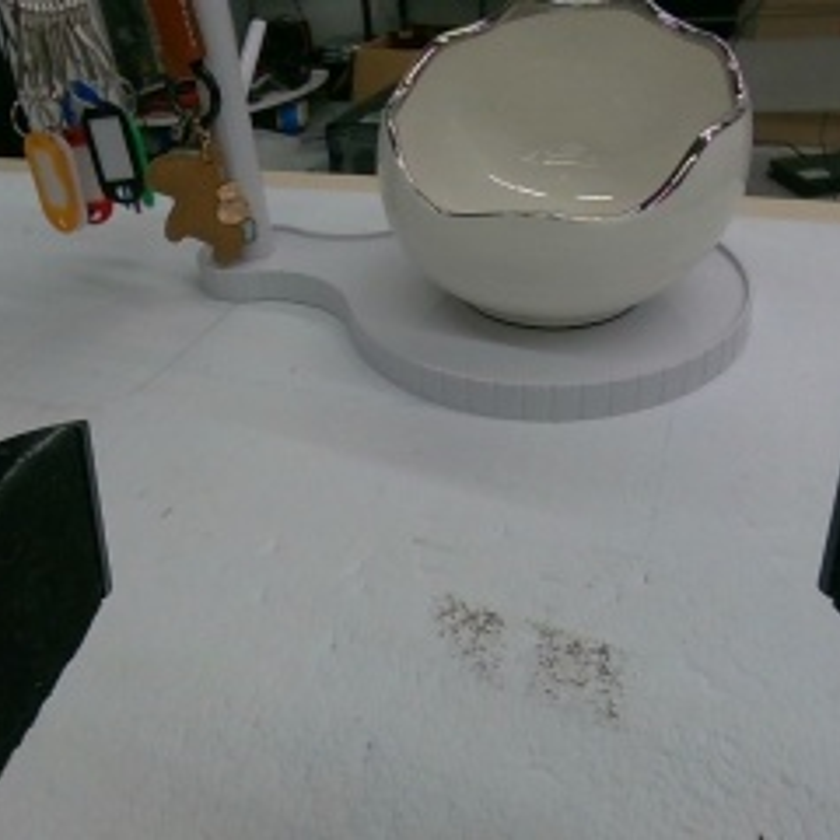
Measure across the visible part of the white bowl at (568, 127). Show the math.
Real size ~ 12.2 cm
Edge pixels: (383, 162), (747, 162)
Size in pixels = 747 - 383 = 364 px
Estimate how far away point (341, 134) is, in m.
1.670
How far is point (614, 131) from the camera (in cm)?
31.3
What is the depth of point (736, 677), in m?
0.184
